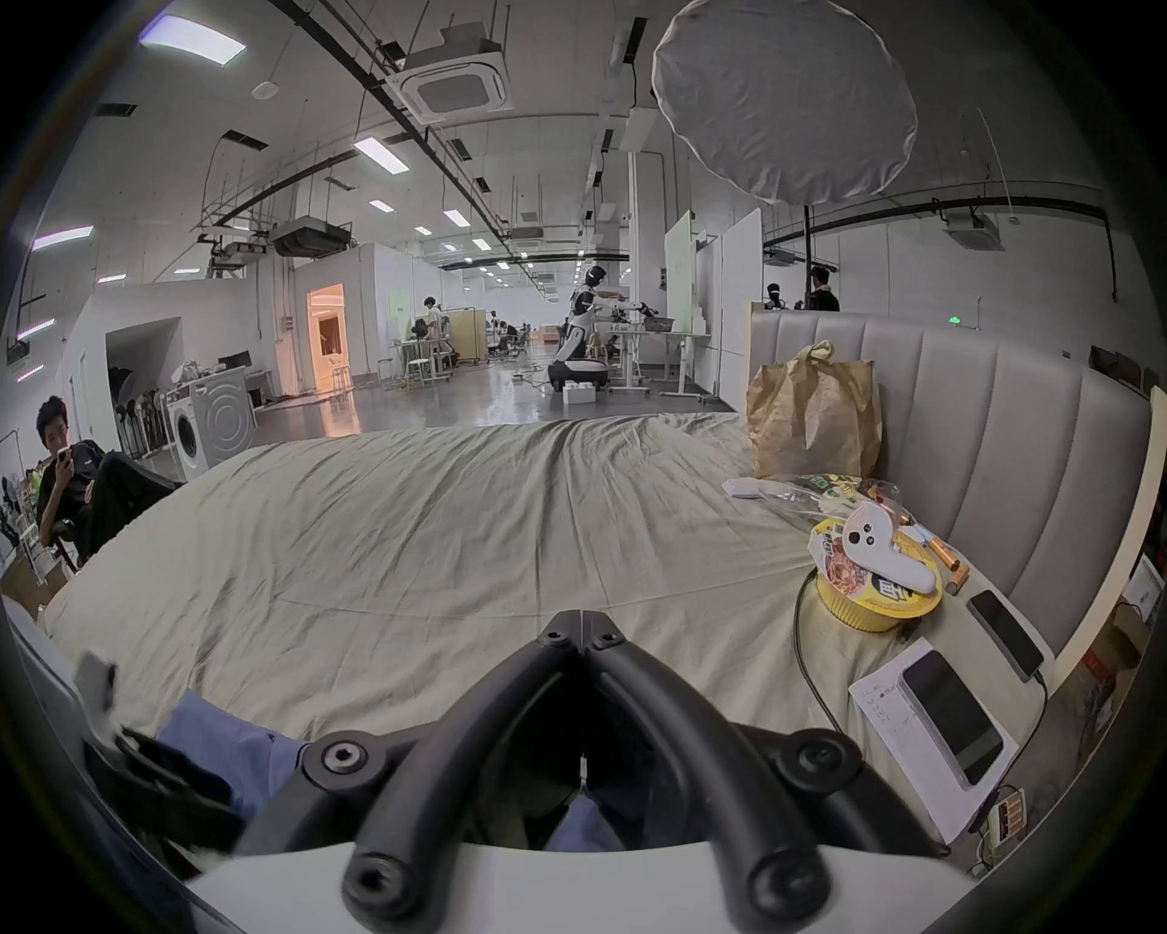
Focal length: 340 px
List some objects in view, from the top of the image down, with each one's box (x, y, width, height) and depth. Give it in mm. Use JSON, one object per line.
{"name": "brown paper bag", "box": [746, 341, 136, 138], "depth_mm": 539}
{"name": "clear plastic package", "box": [756, 474, 151, 57], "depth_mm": 512}
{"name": "yellow instant noodle bowl", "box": [808, 518, 134, 114], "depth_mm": 255}

